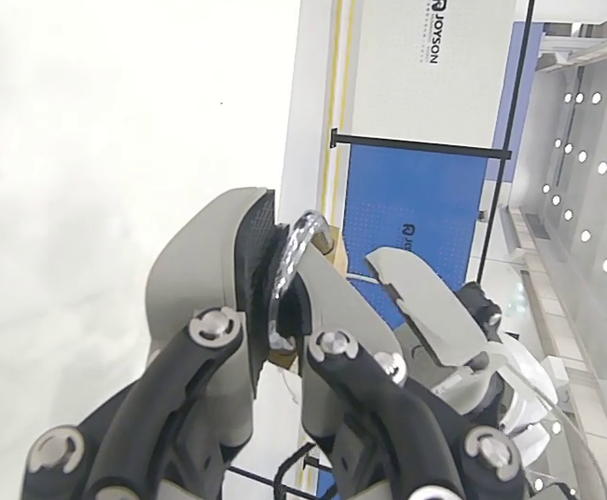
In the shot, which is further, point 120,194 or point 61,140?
point 120,194

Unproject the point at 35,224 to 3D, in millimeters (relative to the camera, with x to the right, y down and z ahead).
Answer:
(-157, -15, 251)

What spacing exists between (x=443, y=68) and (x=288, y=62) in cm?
263.5

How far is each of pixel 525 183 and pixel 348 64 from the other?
8.544 meters

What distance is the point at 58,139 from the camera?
0.823 feet

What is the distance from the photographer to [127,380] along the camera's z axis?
1.276ft

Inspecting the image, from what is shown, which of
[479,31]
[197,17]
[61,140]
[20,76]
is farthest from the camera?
[479,31]

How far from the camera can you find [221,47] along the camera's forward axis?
1.300ft

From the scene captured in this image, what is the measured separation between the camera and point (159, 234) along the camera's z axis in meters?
0.378

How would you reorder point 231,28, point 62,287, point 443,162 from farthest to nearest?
point 443,162 → point 231,28 → point 62,287

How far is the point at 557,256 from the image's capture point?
948.9cm

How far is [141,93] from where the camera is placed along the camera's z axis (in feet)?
1.015

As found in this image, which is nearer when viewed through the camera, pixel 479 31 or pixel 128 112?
pixel 128 112

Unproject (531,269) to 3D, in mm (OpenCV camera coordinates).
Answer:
(4610, 396, 9151)

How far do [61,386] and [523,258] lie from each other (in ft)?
33.160

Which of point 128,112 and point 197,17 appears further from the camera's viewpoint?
point 197,17

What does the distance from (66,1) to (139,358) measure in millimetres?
287

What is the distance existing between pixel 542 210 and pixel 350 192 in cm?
851.8

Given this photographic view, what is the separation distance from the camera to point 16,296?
25.2 centimetres

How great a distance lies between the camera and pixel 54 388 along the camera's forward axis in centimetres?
30.3

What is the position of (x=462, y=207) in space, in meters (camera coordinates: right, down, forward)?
(1.103, -0.298, 3.112)

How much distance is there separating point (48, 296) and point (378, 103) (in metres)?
3.096

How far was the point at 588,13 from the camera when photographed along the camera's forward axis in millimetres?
7921
